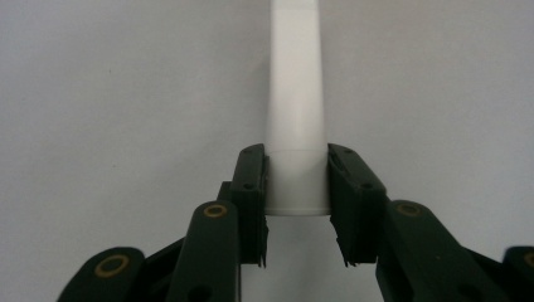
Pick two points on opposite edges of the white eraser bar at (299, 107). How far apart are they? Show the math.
Physical size ≈ 1.7 cm
Edge pixels: (269, 108), (323, 107)
Size in the image = √((323 − 269)² + (108 − 107)²) = 54 px
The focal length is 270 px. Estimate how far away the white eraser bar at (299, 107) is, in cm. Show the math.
Distance = focal length × physical size ÷ size in the image = 270 × 1.7 ÷ 54 = 8.5 cm
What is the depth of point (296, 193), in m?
0.078
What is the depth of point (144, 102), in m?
0.133
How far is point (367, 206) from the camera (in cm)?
6.9
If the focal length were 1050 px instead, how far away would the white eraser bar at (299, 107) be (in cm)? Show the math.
Distance = focal length × physical size ÷ size in the image = 1050 × 1.7 ÷ 54 = 33.1 cm
